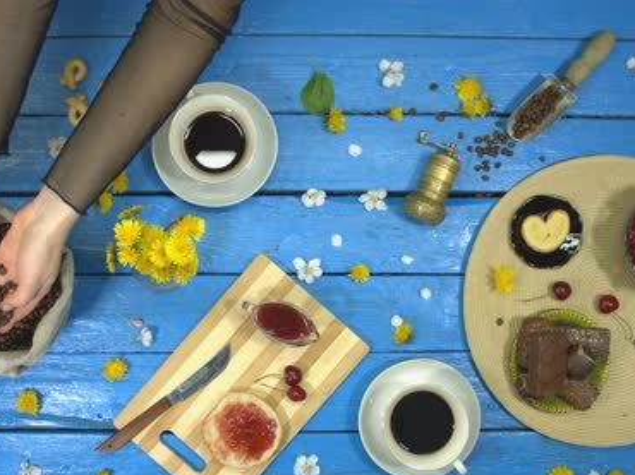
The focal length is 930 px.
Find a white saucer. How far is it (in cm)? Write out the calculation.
Location: (230, 186)
Endpoints: (172, 191), (270, 117)
Size in the image = √((270 - 172)² + (191 - 117)²) = 123 px
Actual size ≈ 14.6 cm
Depth = focal length · actual size / size in the image = 930 · 14.6 / 123 = 110.4 cm
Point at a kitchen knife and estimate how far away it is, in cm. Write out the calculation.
Location: (169, 400)
Endpoints: (102, 451), (229, 354)
Size in the image = √((229 - 102)² + (451 - 354)²) = 160 px
Actual size ≈ 18.8 cm
Depth = focal length · actual size / size in the image = 930 · 18.8 / 160 = 109.3 cm
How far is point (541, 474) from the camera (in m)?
1.137
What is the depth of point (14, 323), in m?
0.997
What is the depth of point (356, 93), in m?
1.152
